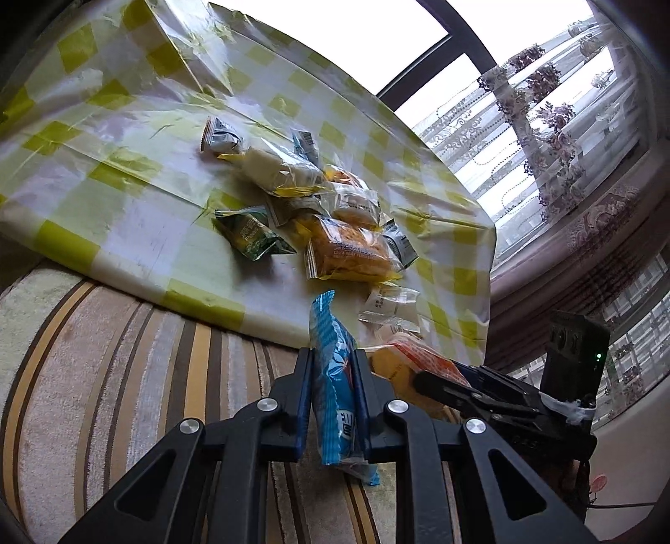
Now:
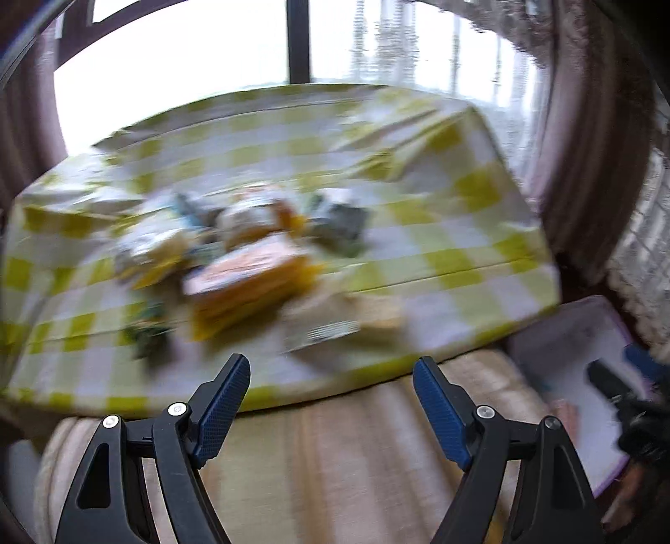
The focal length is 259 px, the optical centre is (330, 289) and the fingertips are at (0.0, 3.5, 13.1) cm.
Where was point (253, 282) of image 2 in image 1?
[371, 261]
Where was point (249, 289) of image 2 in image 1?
[366, 264]
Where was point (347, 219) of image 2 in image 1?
[404, 251]
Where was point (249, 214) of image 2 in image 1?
[367, 204]
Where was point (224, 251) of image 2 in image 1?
[331, 214]
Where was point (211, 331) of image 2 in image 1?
[325, 276]
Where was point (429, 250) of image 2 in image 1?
[430, 301]
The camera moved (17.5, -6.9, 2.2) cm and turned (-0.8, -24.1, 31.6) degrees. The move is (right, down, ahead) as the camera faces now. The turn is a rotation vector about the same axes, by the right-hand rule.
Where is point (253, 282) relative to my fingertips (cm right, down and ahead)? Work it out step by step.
Same point in image 1: (371, 261)
Lens distortion: small
Corrected for the turn = (371, 261) rotated by (0.8, 24.1, -31.6) degrees = (465, 200)
Disparity in x = 465 - 253 = 212 px
Pixels from centre = 465 - 330 = 135 px
Depth = (focal length * move right - pixels from centre * move ahead) / disparity = (259 * 17.5 - 135 * 2.2) / 212 = (4532.5 - 297) / 212 = 4235.5 / 212 = 20.0 cm
Right of the camera ~ -6.1 cm
Down from the camera ~ -0.5 cm
From the fingertips = (right, down, depth) - fingertips = (-6.1, -0.5, 20.0) - (0.0, 3.5, 13.1) = (-6.1, -4.0, 6.9) cm
Between the fingers? no
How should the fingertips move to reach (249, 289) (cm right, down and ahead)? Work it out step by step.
Same point in image 1: (366, 264)
Lens distortion: small
Corrected for the turn = (366, 264) rotated by (0.8, 24.1, -31.6) degrees = (461, 207)
Disparity in x = 461 - 249 = 212 px
Pixels from centre = 461 - 330 = 131 px
Depth = (focal length * move right - pixels from centre * move ahead) / disparity = (259 * 17.5 - 131 * 2.2) / 212 = (4532.5 - 288.2) / 212 = 4244.3 / 212 = 20.0 cm
Right of the camera = (x - centre x) * depth / focal length = (249 - 330) * 20.0 / 259 = -6.3 cm
Down from the camera = (y - centre y) * depth / focal length = (289 - 289) * 20.0 / 259 = 0.0 cm
From the fingertips = (right, down, depth) - fingertips = (-6.3, 0.0, 20.0) - (0.0, 3.5, 13.1) = (-6.3, -3.5, 6.9) cm
Between the fingers? no
